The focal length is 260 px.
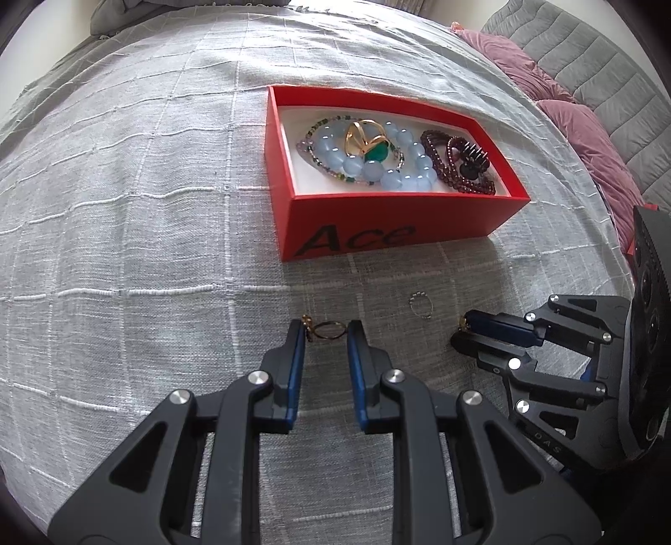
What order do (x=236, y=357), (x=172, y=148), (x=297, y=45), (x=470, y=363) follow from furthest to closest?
(x=297, y=45)
(x=172, y=148)
(x=470, y=363)
(x=236, y=357)

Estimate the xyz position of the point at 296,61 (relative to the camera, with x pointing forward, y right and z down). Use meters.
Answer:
(0.257, -0.036, -0.261)

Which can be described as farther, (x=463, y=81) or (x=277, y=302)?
(x=463, y=81)

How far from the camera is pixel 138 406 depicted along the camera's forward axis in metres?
0.096

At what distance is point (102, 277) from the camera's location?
11.6 cm

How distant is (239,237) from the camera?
14.7 cm

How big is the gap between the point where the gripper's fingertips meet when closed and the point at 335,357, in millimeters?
17

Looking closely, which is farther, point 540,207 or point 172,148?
point 540,207

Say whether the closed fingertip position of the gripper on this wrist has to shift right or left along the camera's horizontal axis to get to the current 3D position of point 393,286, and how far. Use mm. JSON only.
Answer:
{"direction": "right", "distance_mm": 42}

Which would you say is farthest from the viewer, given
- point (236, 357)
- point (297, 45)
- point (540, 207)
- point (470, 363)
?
point (297, 45)

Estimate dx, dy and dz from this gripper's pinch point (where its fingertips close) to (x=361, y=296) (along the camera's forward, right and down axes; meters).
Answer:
(0.017, 0.022, -0.016)

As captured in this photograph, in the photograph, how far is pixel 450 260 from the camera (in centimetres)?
17.0

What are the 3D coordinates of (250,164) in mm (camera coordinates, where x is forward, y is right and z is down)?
(171, -53, -71)

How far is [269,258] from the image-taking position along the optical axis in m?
0.145

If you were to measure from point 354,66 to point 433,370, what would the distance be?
0.363 meters

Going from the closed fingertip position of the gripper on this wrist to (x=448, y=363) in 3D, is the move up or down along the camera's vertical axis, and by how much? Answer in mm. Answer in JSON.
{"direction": "down", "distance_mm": 29}

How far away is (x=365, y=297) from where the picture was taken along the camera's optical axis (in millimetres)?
148

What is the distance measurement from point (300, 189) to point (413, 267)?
0.089 m

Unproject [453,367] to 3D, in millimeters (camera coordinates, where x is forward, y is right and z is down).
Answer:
(141, 83, 66)

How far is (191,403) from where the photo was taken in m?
0.063

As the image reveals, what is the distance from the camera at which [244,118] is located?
189mm

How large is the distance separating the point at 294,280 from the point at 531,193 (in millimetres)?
322

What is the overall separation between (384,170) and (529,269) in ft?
0.596

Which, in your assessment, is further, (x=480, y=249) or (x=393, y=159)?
(x=480, y=249)

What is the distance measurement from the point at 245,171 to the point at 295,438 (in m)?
0.170

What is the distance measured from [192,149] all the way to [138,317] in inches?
5.07

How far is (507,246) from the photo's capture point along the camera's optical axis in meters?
0.191
